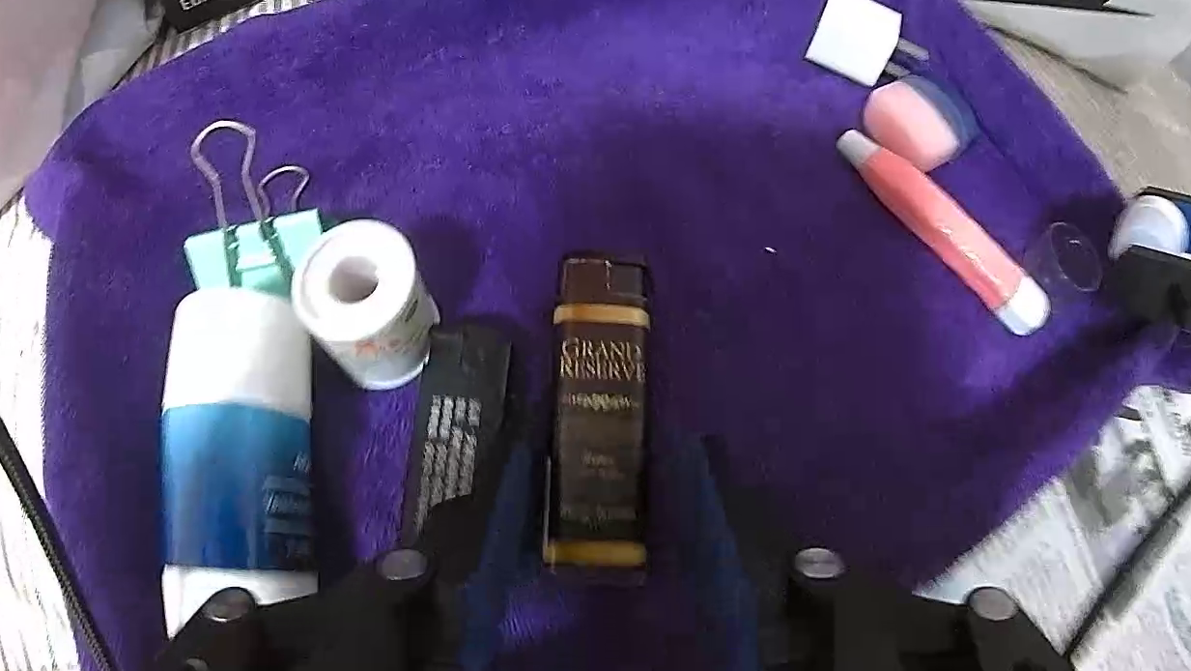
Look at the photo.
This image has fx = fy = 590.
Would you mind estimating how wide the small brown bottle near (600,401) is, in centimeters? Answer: 2.1
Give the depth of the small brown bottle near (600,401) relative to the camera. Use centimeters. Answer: 13.1
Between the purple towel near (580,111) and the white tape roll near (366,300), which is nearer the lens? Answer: white tape roll
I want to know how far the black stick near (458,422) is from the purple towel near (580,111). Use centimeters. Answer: 10.6
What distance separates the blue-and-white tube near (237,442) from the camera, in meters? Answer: 0.098
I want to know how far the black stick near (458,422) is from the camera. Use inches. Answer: 5.0
